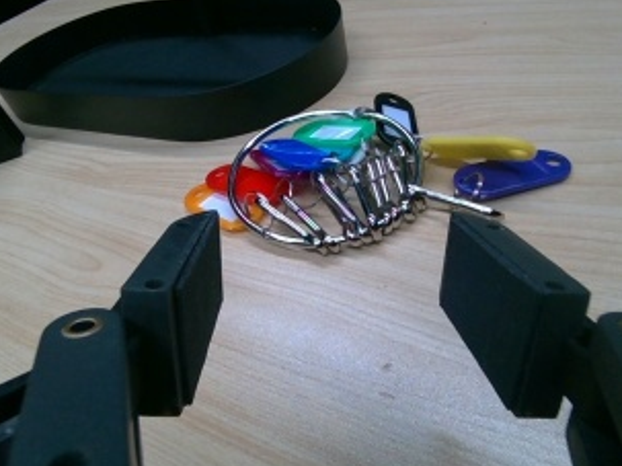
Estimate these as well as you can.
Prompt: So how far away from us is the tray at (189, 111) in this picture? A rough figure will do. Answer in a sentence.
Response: Measured from the camera, the tray at (189, 111) is 24 cm away.

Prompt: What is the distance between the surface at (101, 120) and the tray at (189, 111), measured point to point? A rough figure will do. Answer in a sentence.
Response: A string stretched from the surface at (101, 120) to the tray at (189, 111) would measure 8 cm.

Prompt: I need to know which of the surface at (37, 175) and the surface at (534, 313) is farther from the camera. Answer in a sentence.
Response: From the camera's viewpoint, the farther of the surface at (37, 175) and the surface at (534, 313) is the surface at (37, 175).

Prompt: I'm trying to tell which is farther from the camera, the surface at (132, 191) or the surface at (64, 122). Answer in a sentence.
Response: Of the two, the surface at (132, 191) and the surface at (64, 122), the farther is the surface at (64, 122).

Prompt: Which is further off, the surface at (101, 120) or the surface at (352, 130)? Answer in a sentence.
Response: Of the surface at (101, 120) and the surface at (352, 130), the more remote from the camera is the surface at (101, 120).

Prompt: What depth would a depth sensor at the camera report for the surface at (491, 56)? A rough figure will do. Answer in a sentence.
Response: From where the picture was taken, the surface at (491, 56) is about 26 cm away.

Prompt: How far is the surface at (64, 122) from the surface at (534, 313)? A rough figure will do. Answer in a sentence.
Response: The distance separating the surface at (64, 122) and the surface at (534, 313) is roughly 32 cm.

